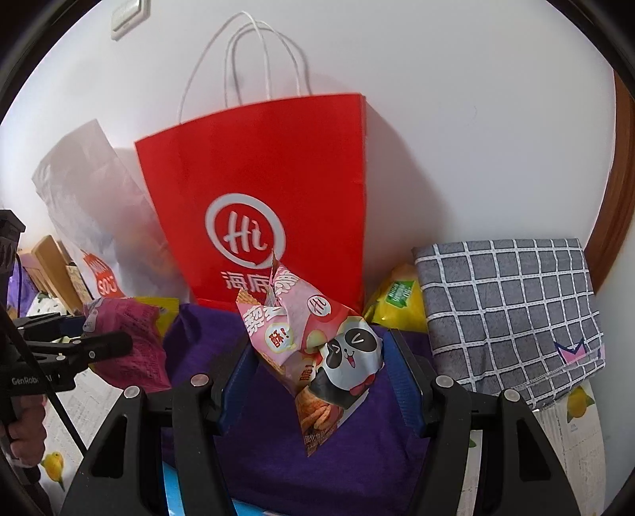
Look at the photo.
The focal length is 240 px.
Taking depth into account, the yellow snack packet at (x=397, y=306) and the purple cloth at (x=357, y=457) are 6.9 inches apart.
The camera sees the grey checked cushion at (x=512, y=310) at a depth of 9.5 inches.
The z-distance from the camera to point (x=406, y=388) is 3.0 inches.
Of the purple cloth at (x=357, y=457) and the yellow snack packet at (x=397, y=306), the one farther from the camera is the yellow snack packet.
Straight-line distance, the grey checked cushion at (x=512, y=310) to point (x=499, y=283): 1.6 inches.
